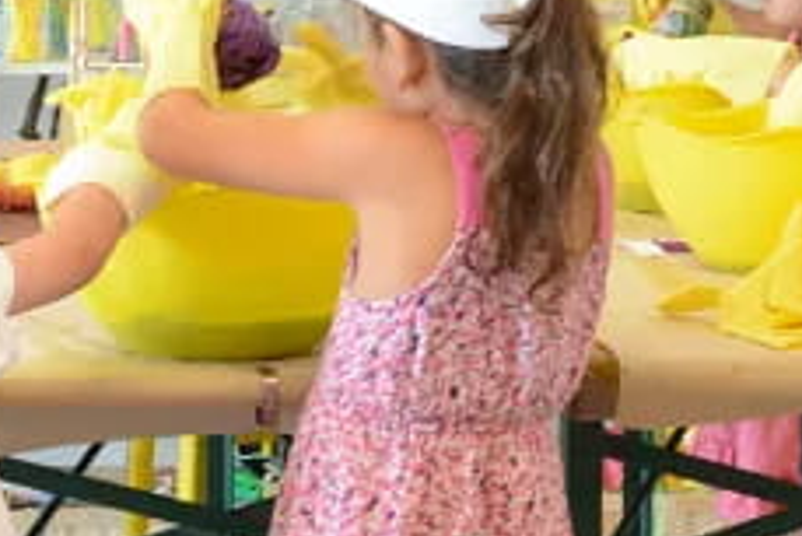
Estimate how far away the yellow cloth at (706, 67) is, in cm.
236.1
